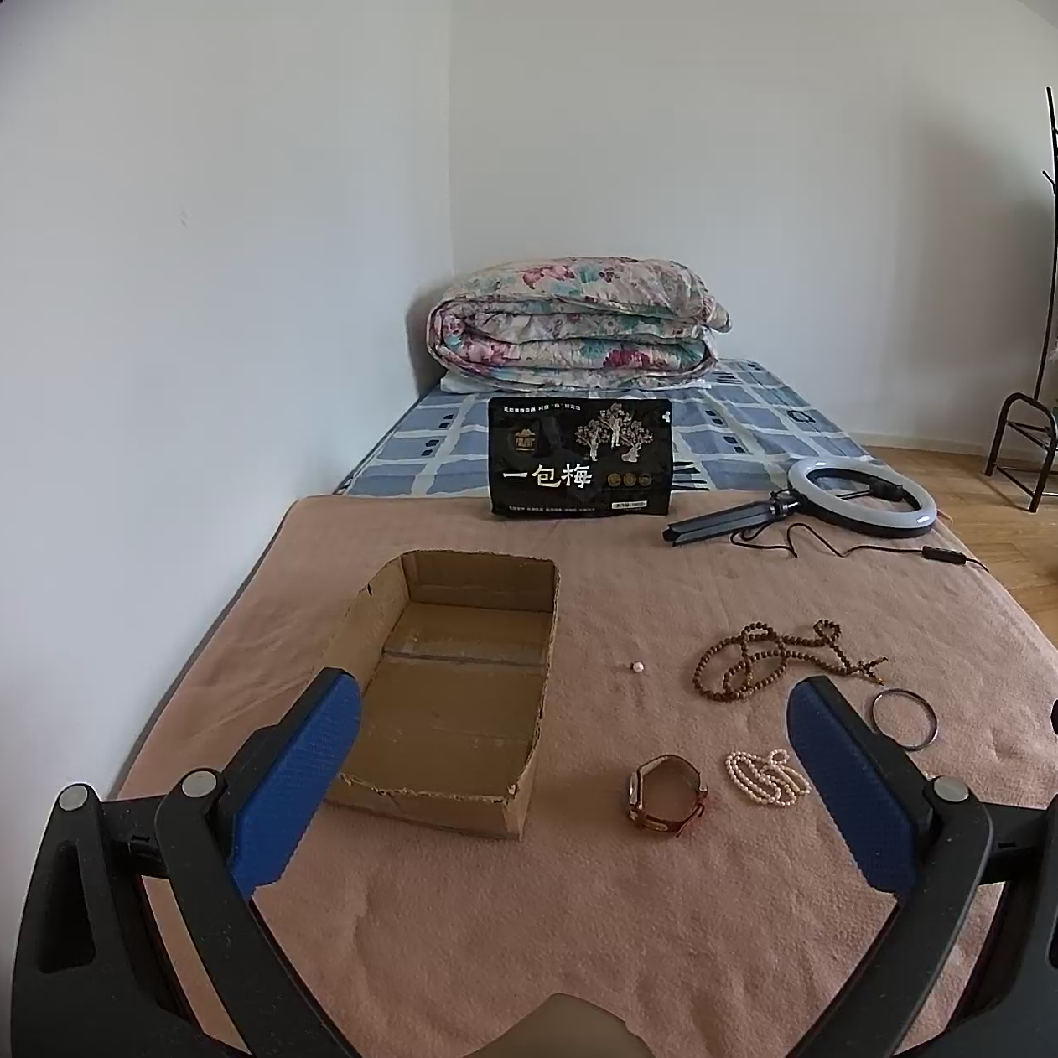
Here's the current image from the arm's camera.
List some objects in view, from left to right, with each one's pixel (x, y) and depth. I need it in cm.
cardboard box: [448, 652]; 45.2 cm
black snack bag: [558, 456]; 64.6 cm
folded floral quilt: [613, 323]; 117.8 cm
brown wristwatch: [638, 815]; 30.3 cm
brown bead necklace: [758, 640]; 46.5 cm
white pearl bracelet: [770, 780]; 33.1 cm
ring light: [803, 475]; 72.6 cm

